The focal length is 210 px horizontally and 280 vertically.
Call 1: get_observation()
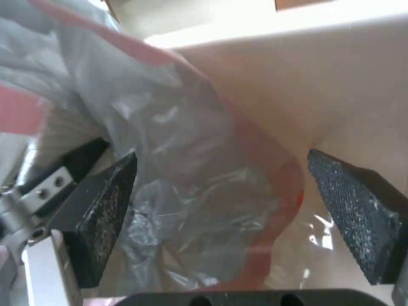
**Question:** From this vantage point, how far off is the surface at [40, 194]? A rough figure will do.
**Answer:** about 15 cm

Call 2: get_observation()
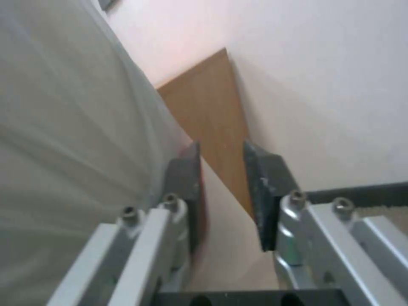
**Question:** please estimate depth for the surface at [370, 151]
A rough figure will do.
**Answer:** about 54 cm

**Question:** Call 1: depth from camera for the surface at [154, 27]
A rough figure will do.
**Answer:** about 44 cm

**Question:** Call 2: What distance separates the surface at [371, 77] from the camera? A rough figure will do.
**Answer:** about 48 cm

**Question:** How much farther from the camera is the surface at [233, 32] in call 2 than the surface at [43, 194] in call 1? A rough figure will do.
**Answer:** 42 cm

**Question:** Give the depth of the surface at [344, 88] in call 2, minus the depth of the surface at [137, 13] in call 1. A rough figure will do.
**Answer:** 7 cm

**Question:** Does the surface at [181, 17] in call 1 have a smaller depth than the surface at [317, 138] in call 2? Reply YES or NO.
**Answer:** YES

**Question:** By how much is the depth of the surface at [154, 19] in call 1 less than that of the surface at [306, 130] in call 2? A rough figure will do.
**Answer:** 16 cm

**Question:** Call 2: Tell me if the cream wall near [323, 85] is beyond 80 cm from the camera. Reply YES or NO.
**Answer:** NO

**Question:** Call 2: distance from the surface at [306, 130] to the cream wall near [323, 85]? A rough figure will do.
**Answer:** about 10 cm

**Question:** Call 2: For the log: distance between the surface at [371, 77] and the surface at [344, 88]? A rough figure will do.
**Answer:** about 5 cm

